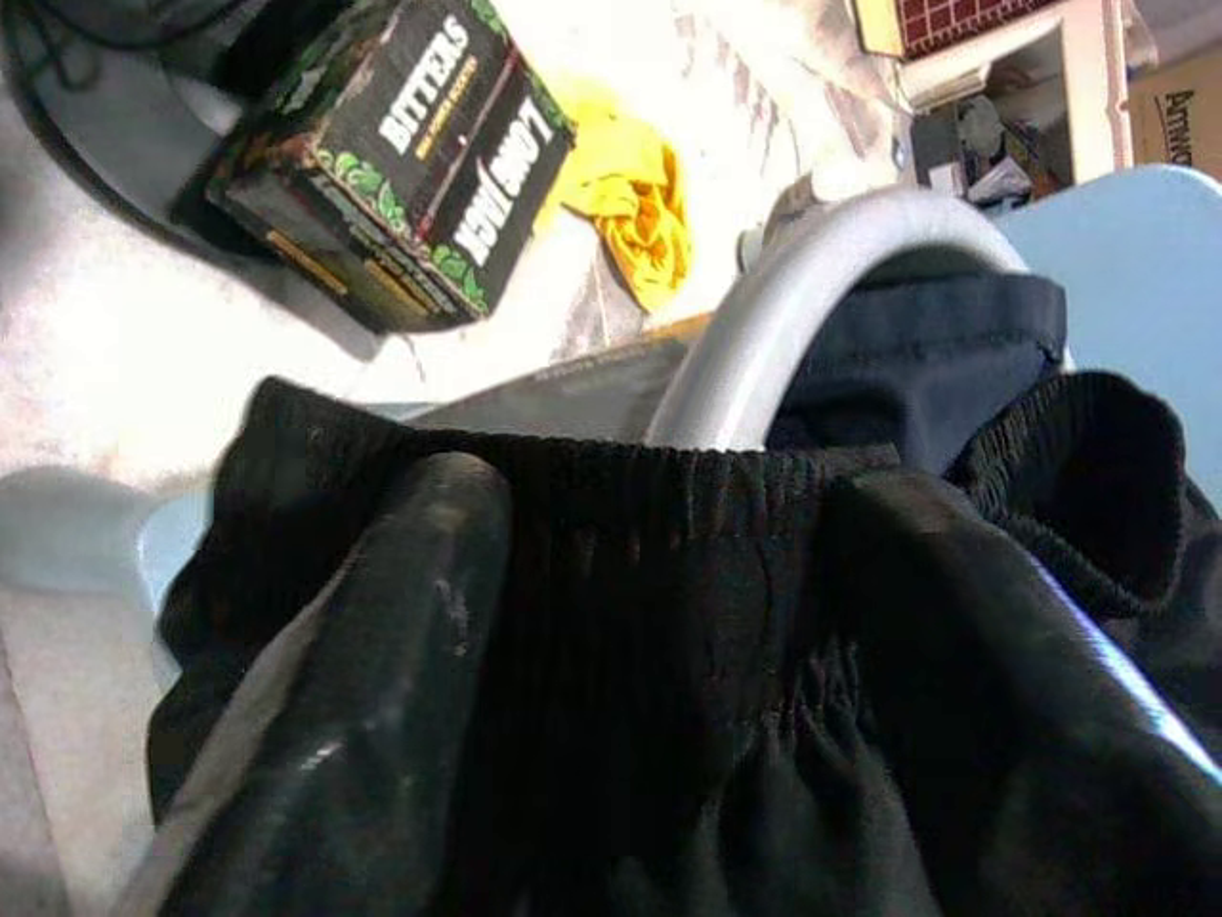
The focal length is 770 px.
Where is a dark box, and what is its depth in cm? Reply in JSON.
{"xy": [396, 167], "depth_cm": 59.7}
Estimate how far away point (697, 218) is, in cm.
114.9
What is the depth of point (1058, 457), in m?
0.250
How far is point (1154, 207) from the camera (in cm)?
32.0
